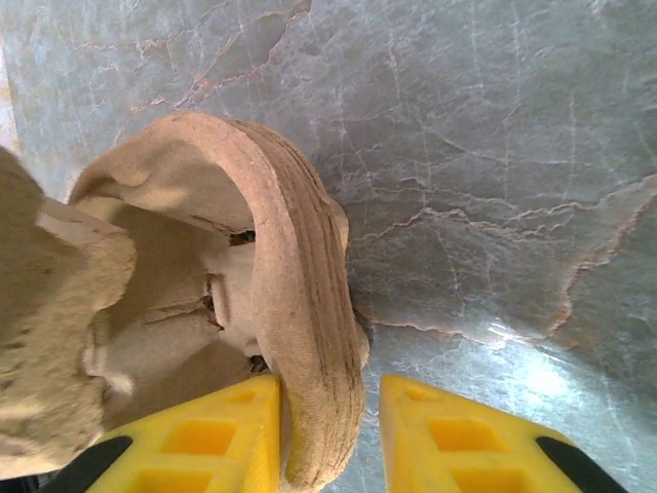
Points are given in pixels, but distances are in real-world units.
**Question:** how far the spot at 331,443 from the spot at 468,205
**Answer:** 6.9 cm

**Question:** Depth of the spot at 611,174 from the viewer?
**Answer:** 8.7 cm

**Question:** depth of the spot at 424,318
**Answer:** 12.6 cm

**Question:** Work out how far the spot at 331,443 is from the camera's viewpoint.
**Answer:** 8.9 cm

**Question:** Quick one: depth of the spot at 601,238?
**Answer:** 9.0 cm

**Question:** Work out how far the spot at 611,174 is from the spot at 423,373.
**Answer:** 7.8 cm

